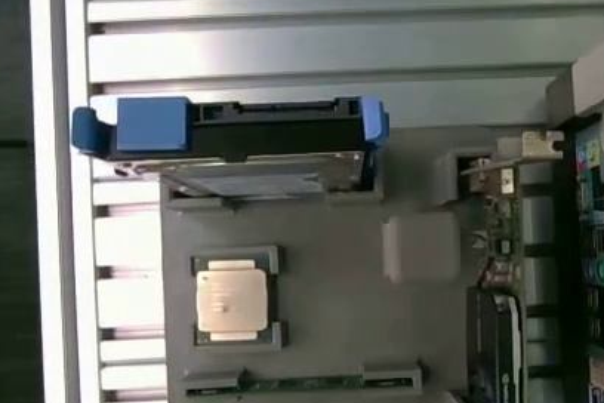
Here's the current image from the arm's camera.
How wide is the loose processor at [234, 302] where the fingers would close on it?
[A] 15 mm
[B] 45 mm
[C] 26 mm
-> [B]
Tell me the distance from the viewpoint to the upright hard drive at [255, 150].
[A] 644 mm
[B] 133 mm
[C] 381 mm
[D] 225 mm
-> [D]
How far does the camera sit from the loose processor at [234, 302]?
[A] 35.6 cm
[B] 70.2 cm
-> [A]
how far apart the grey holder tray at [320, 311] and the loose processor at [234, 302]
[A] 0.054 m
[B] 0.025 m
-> [A]
